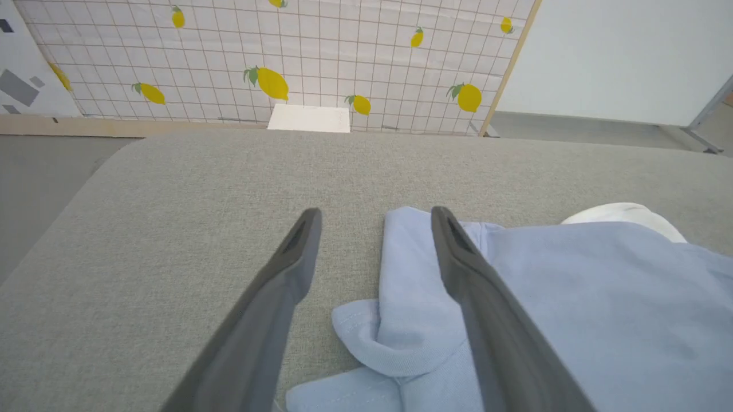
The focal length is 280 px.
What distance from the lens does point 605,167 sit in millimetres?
370

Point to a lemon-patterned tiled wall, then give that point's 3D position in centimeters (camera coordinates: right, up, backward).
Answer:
(286, 56), at (-19.6, 34.9, -70.5)

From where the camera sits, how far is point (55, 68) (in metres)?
0.668

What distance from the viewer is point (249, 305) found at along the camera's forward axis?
69 millimetres

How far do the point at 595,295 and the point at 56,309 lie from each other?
0.397 meters

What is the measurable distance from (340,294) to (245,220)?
0.355 ft

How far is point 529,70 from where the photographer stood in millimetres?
961

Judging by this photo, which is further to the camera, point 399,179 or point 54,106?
point 54,106

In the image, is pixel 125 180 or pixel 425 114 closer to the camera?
pixel 125 180

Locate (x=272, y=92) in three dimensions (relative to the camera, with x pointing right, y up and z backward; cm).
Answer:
(-24.8, 28.1, -76.6)

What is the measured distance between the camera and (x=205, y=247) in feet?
0.733

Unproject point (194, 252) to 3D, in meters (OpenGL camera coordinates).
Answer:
(-0.133, -0.044, -0.220)

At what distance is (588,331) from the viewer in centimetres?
19.8

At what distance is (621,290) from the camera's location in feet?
0.718

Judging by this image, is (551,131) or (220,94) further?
(551,131)

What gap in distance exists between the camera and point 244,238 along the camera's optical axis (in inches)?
9.11

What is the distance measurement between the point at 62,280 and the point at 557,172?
1.627 ft

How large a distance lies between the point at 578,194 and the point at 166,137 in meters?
0.493
